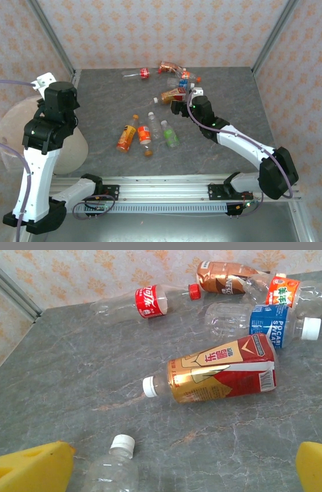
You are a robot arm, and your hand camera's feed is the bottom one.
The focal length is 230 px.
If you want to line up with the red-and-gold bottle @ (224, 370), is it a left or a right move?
right
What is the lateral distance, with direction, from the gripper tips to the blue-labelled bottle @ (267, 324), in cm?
right 11.5 centimetres
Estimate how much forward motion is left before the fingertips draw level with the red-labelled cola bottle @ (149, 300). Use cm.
38.8 centimetres
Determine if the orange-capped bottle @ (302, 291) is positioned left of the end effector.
no
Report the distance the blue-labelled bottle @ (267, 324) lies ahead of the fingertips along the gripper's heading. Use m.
0.233 metres
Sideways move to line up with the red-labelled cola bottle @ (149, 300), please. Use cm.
left 6.7 centimetres
